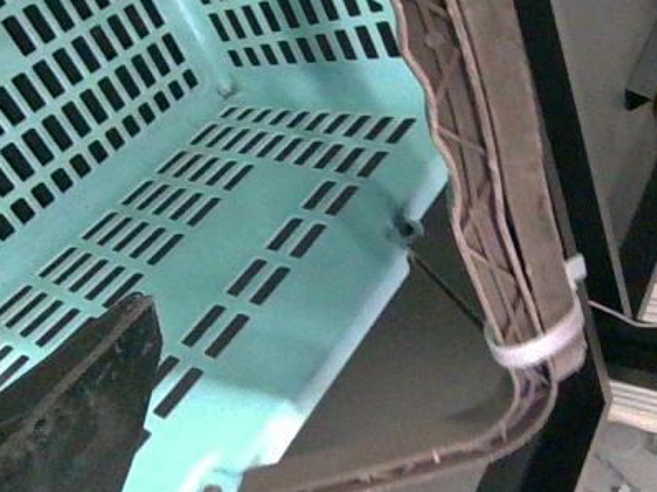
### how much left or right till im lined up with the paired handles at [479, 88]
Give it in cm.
right 1.5cm

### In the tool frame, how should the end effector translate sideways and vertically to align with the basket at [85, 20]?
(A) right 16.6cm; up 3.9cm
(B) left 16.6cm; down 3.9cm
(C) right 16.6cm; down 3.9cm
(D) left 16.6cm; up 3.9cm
B

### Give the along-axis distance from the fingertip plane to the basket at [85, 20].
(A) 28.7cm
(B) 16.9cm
A

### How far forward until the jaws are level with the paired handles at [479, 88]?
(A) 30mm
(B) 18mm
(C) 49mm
C

